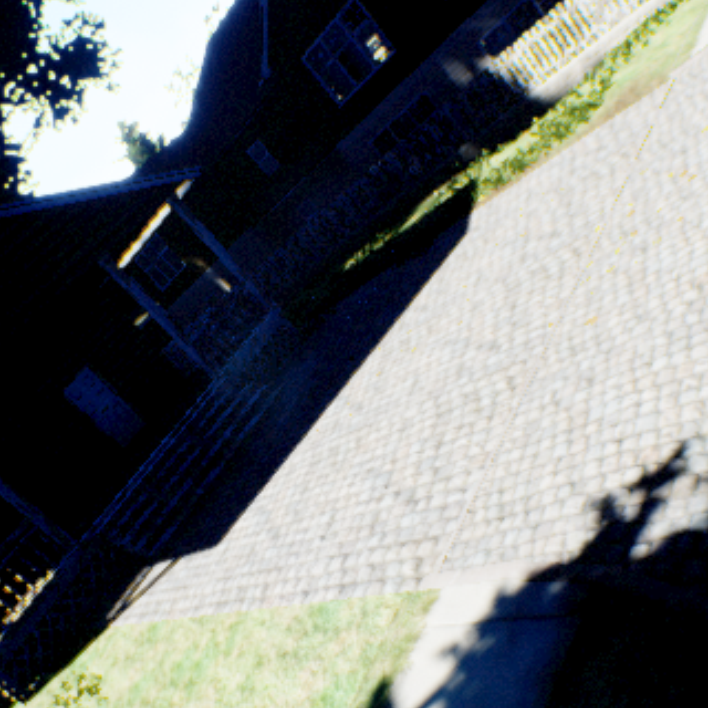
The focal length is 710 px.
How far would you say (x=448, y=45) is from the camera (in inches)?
941

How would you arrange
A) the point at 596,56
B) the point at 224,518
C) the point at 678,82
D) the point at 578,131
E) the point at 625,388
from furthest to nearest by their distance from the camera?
the point at 596,56
the point at 578,131
the point at 678,82
the point at 224,518
the point at 625,388

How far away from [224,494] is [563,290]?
21.4 ft

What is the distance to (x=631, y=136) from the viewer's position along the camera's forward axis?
1150 cm

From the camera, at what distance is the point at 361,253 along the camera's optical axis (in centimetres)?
2136

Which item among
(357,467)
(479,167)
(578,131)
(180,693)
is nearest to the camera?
(180,693)

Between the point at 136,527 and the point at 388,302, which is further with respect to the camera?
the point at 388,302

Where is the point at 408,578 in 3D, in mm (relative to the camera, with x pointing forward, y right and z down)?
(5915, 458, 1947)

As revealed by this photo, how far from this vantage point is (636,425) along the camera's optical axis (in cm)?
541

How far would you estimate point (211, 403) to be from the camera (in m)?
15.2

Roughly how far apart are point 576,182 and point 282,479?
6.29 metres

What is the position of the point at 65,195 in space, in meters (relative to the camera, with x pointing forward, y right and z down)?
(13.97, -5.64, -2.97)

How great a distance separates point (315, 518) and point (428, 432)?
1.71 meters

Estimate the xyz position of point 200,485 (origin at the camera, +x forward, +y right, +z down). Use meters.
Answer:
(13.76, -3.11, 2.68)

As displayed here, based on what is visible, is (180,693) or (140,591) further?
(140,591)

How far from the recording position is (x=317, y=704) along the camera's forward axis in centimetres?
531

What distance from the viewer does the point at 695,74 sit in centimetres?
1157

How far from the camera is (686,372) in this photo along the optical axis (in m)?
5.53

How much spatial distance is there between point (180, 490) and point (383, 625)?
815cm

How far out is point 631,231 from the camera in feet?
28.1

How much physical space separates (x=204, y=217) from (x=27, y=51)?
12.5m

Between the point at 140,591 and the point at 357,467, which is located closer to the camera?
the point at 357,467

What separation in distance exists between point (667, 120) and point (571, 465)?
278 inches
